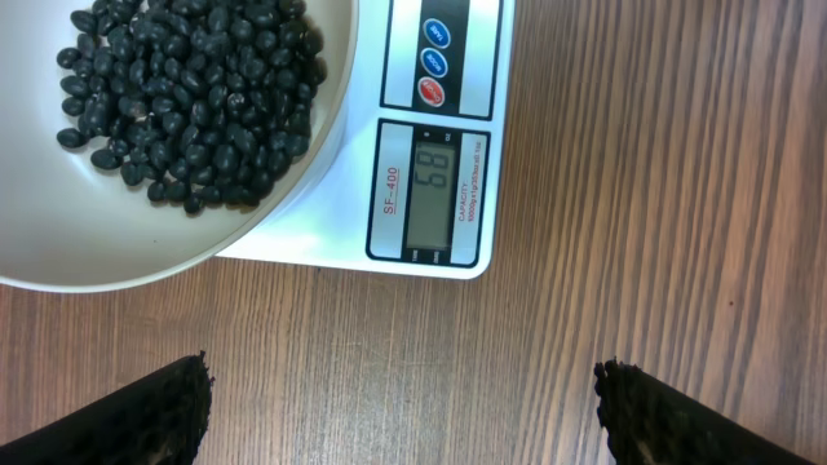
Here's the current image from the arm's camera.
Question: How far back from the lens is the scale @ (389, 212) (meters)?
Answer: 0.202 meters

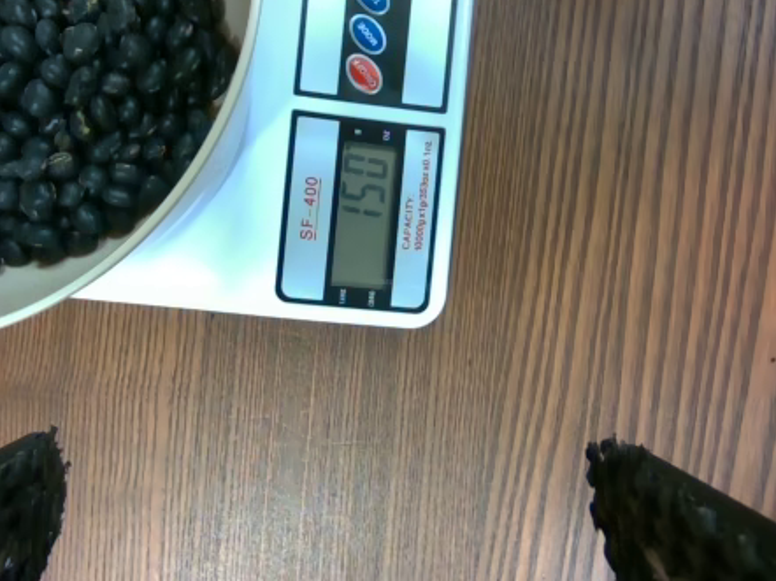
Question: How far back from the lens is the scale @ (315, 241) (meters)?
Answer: 0.202 meters

